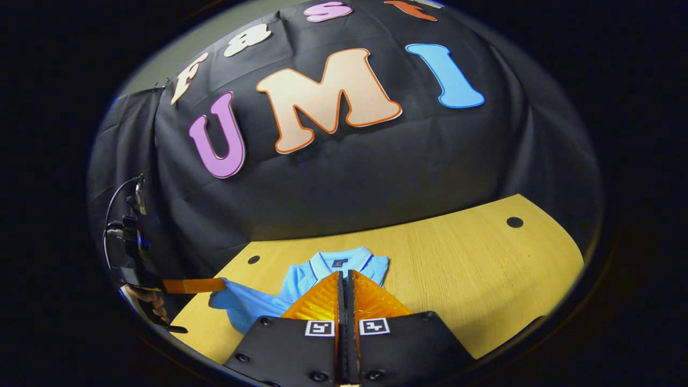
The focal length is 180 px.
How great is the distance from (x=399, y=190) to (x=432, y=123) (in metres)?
0.23

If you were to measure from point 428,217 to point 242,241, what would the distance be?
0.70 metres

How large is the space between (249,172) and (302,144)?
0.21m

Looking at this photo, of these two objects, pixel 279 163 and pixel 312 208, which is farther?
pixel 312 208

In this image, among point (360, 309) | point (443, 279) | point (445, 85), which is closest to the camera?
point (360, 309)

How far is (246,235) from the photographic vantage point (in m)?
0.58

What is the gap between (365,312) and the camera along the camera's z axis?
0.08m

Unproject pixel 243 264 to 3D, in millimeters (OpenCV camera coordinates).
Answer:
(-361, 268, 494)

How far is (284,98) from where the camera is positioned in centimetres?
38.1

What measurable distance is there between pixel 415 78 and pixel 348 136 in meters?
0.28

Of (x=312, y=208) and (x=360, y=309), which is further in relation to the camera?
(x=312, y=208)

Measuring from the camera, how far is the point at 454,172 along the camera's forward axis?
16.00 inches

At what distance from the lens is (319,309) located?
80 millimetres

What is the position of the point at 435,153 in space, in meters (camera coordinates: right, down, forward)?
(0.242, -0.134, 0.396)

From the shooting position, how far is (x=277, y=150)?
1.436ft

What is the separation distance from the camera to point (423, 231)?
0.42m

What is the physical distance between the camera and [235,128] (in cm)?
40.5
